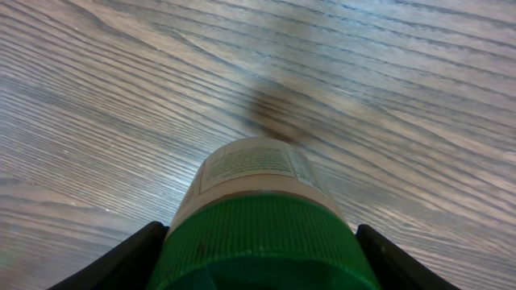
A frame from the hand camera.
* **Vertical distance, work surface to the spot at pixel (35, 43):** 0 cm
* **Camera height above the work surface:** 17 cm
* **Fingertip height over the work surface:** 10 cm
